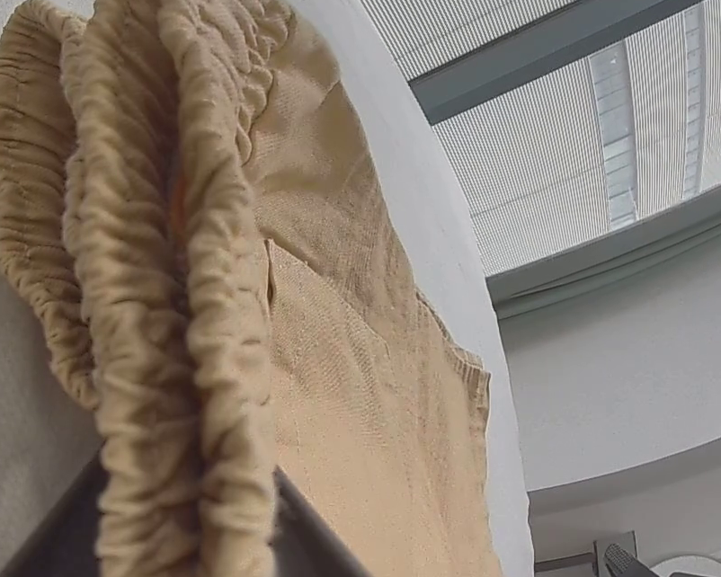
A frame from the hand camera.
How much more distant from the viewpoint is the surface at x=576, y=310 than the surface at x=482, y=43? Answer in a sentence.

Along the viewing axis, the surface at x=576, y=310 lies beyond the surface at x=482, y=43 by 0.69 metres.

distance from camera to the surface at x=485, y=11? Answer in a sentence.

Relative to the camera, the surface at x=485, y=11 sits at a depth of 1.26 metres.

Is the surface at x=531, y=359 nearer the camera than the surface at x=476, y=8 is? (yes/no)

no

